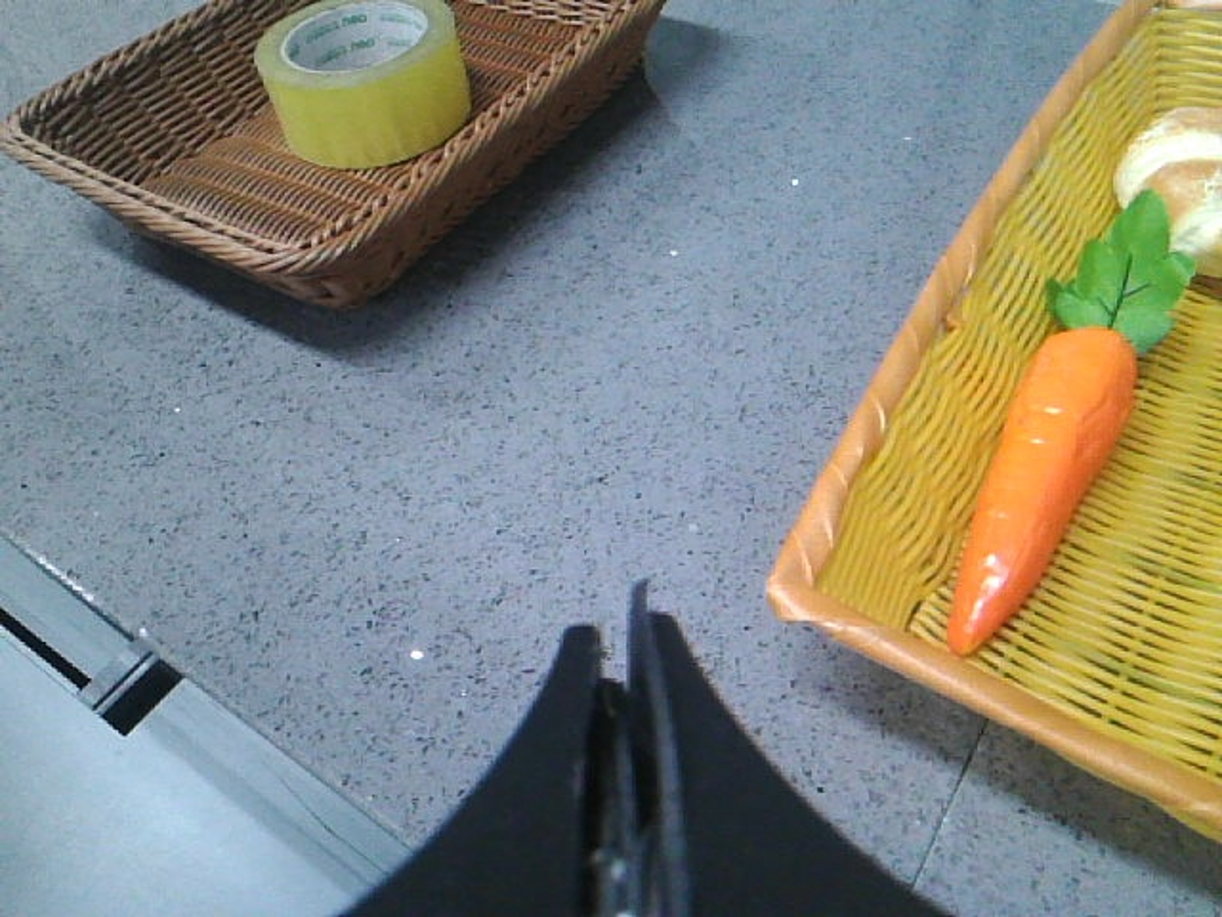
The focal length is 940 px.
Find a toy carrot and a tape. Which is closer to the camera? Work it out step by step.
Toy carrot: at (1072, 405), depth ≈ 33.4 cm
Tape: at (367, 85), depth ≈ 48.7 cm
Depths: 33.4 < 48.7
Answer: toy carrot
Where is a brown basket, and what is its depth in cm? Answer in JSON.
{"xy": [163, 132], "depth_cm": 54.3}
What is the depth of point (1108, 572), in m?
0.33
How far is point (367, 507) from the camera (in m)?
0.39
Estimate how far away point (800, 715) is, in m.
0.31
